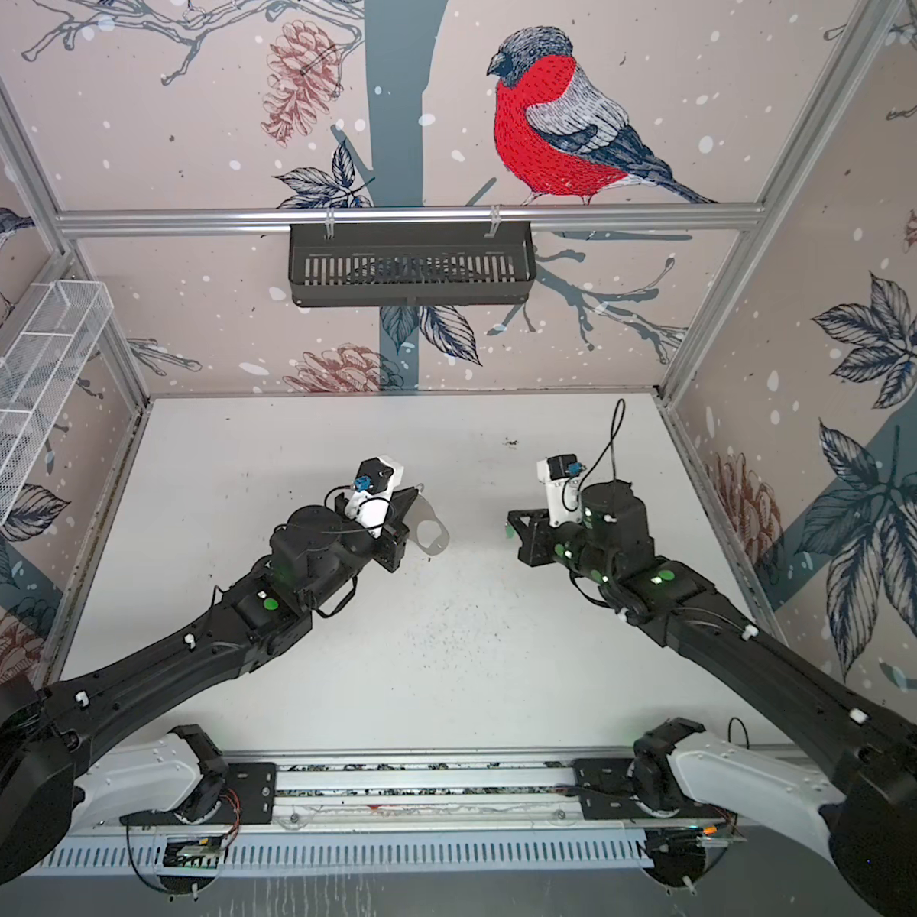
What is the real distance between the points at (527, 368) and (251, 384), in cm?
62.6
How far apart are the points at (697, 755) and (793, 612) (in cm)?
44.7
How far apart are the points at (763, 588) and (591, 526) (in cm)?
57.2
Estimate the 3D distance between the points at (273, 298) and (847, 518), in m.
1.016
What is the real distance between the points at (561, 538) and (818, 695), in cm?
29.7
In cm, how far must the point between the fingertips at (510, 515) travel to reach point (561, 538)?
12.3
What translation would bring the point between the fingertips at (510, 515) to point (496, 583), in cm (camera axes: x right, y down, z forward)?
0.6, 13.4, 12.7
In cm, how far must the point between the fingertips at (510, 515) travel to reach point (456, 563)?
19.3
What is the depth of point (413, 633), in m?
0.898
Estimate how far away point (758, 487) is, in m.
0.980
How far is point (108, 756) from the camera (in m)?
0.537
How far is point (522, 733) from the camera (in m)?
0.796
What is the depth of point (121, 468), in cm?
119.8
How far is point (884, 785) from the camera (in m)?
0.390
